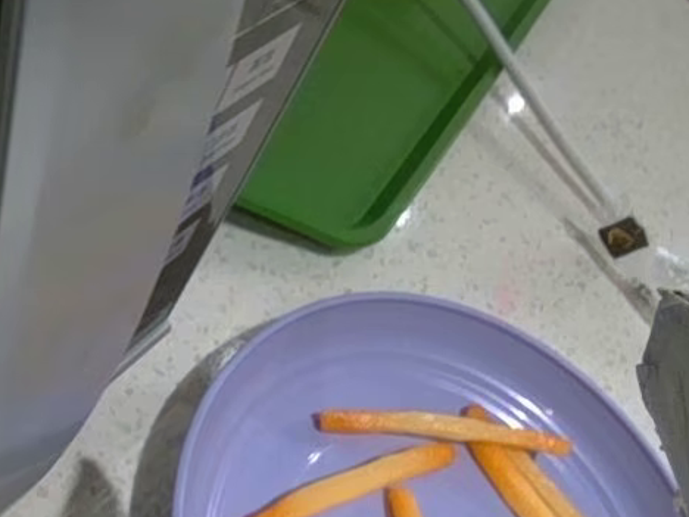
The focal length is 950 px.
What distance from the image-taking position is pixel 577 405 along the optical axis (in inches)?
13.78

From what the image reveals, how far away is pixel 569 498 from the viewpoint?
339 mm

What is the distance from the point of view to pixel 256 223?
362mm

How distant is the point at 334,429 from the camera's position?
1.023 feet

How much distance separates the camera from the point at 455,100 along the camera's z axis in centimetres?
44.1

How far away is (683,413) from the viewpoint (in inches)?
4.53

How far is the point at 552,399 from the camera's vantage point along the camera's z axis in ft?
1.151

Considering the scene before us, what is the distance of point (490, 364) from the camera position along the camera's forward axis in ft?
1.145
